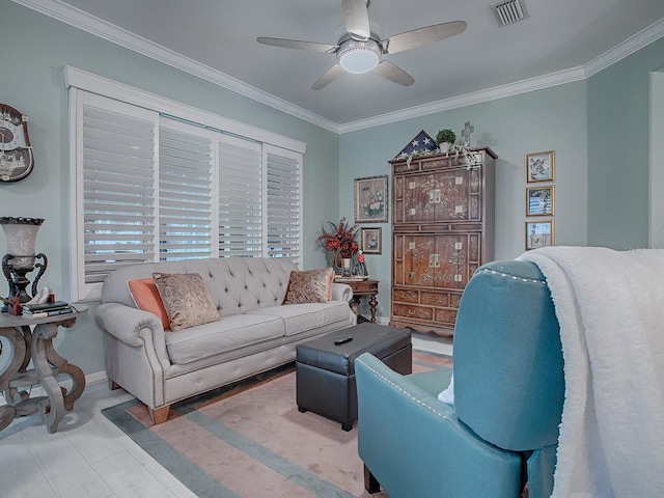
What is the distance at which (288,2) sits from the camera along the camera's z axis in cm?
257

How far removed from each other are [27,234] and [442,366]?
10.8 feet

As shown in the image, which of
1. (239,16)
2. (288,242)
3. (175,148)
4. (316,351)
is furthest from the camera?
(288,242)

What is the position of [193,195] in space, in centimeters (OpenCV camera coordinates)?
(-138, -53, 354)

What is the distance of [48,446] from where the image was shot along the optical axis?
1967 mm

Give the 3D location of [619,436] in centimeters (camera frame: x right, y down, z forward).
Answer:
(60, 39, 74)

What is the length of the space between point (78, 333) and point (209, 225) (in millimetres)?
1464

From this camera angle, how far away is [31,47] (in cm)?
253

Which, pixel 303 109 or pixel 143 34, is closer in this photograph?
pixel 143 34

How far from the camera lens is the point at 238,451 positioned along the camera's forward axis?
1.94m

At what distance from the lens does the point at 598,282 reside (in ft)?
2.40

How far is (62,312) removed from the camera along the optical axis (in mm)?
2139

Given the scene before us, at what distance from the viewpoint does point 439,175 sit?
3.96m

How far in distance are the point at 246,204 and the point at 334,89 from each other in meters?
1.65

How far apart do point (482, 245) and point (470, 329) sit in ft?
10.1

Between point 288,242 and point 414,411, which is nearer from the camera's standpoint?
point 414,411

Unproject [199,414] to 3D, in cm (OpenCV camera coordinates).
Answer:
(-88, 110, 237)

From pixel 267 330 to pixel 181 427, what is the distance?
889 mm

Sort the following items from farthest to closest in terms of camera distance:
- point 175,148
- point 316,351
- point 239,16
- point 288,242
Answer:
point 288,242 > point 175,148 > point 239,16 > point 316,351

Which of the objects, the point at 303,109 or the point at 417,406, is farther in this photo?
the point at 303,109

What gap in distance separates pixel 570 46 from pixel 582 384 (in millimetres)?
3590

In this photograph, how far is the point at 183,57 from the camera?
3354 millimetres

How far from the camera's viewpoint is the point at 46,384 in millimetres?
2082
